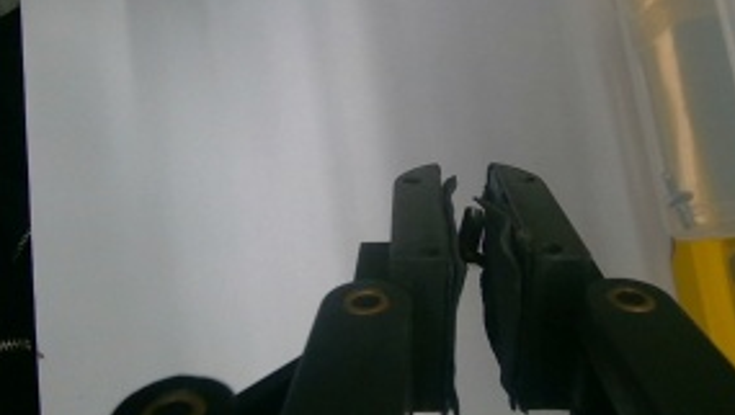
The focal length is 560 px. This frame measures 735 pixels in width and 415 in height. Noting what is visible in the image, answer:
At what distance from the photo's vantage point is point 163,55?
29.3 centimetres

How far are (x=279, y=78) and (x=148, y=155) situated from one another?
76 mm

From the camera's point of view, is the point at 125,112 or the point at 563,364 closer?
the point at 563,364

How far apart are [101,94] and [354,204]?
139 millimetres

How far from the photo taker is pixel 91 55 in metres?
0.29

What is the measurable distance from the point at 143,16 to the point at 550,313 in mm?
285

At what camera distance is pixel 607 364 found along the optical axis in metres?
0.06

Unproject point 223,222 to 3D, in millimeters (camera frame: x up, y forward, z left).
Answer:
(-7, 285, 71)

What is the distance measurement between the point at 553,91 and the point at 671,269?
112 mm

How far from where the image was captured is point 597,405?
0.07 meters

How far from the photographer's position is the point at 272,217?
0.29 meters

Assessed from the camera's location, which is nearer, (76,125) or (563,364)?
(563,364)

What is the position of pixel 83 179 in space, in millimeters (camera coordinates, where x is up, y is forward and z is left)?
(14, 287, 139)

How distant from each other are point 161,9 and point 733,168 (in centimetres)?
29.1

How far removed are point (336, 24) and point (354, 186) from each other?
88mm

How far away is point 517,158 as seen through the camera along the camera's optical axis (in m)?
0.29

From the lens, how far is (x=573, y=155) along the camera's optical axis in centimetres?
28.8

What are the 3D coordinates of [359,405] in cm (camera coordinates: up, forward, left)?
(-1.9, 5.4, 0.1)

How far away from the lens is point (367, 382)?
57 mm

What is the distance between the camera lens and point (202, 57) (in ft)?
0.96

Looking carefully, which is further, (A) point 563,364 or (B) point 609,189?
(B) point 609,189
